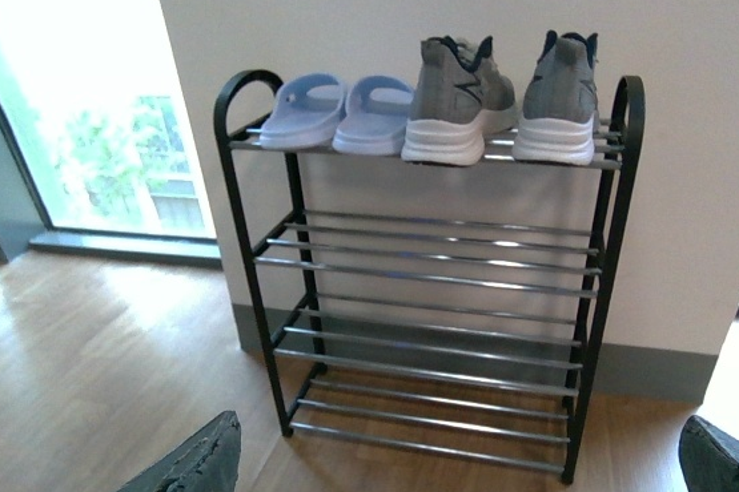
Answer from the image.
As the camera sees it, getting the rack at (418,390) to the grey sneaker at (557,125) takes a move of 14.0 cm right, 34.8 cm up and 51.4 cm back.
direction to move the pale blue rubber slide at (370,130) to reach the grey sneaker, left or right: right
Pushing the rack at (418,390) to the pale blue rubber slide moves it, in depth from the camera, closer
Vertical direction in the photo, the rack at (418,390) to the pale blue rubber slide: up.
